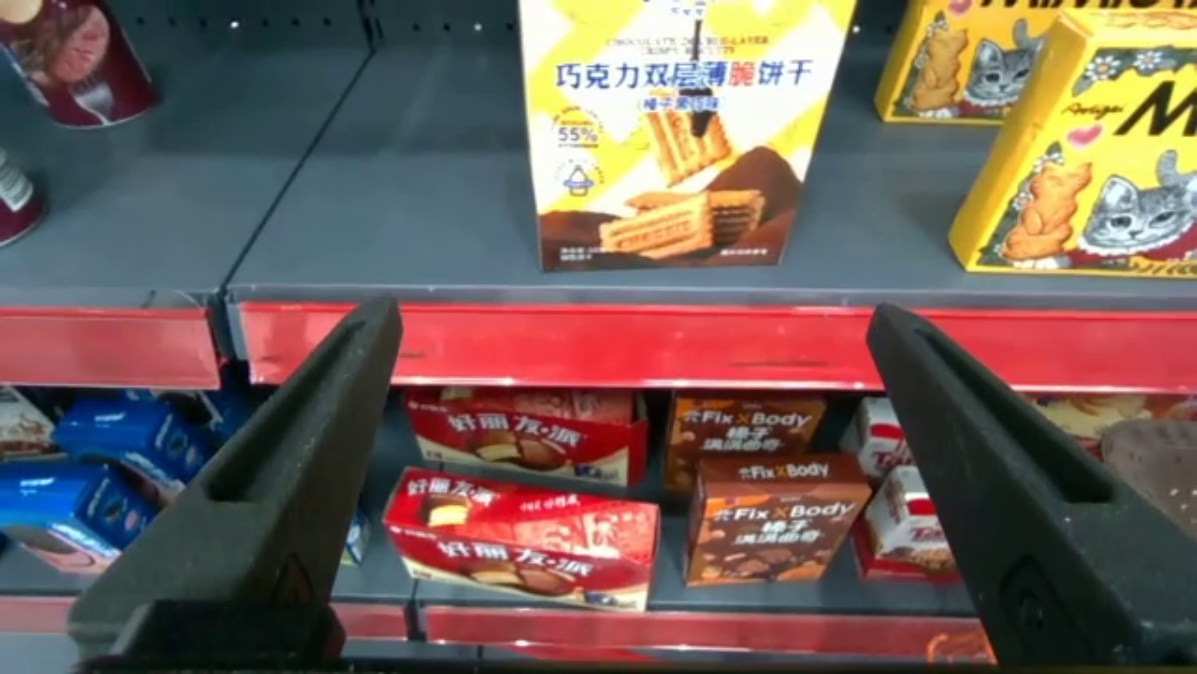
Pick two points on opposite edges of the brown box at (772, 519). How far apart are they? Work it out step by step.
Actual span ≈ 14.0 cm
Endpoints: (691, 522), (855, 517)
Apparent span = √((855 - 691)² + (522 - 517)²) = 164 px
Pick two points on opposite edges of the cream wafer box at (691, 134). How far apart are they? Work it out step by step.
Actual span ≈ 11.6 cm
Endpoints: (530, 134), (816, 134)
Apparent span = 816 - 530 = 286 px
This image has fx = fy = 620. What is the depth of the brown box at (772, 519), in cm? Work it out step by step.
Depth = focal length × actual span / apparent span = 620 × 14.0 / 164 = 52.9 cm
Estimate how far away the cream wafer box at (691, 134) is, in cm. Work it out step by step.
Depth = focal length × actual span / apparent span = 620 × 11.6 / 286 = 25.1 cm
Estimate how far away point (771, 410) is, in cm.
56.9
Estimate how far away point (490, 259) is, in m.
0.31
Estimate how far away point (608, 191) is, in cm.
26.6
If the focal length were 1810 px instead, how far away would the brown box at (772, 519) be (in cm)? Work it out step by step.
Depth = focal length × actual span / apparent span = 1810 × 14.0 / 164 = 154.5 cm
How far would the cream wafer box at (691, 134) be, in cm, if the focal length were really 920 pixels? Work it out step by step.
Depth = focal length × actual span / apparent span = 920 × 11.6 / 286 = 37.3 cm
